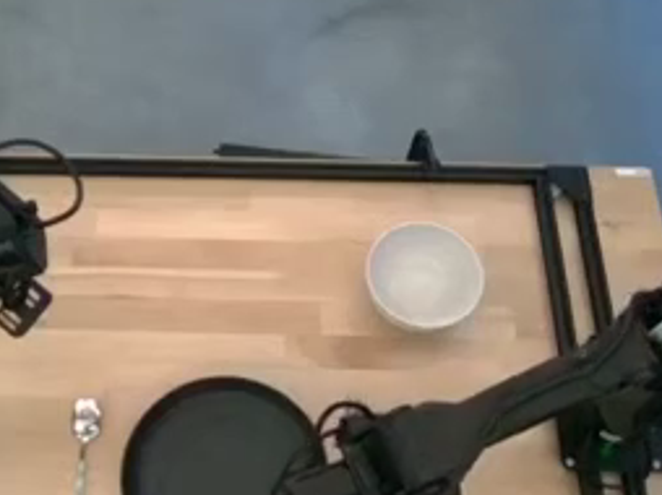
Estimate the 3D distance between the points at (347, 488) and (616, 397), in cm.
37.6
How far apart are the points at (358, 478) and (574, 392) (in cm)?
19.2
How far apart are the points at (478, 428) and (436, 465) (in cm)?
4.5
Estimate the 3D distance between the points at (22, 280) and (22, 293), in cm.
1.3
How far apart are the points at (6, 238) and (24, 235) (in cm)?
1.7
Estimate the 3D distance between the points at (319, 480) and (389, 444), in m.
0.08
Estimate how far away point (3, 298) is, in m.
0.81
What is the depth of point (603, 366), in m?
0.65
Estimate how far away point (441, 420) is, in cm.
67.7
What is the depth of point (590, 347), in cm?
65.3
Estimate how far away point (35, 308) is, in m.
0.80
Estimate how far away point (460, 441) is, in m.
0.67
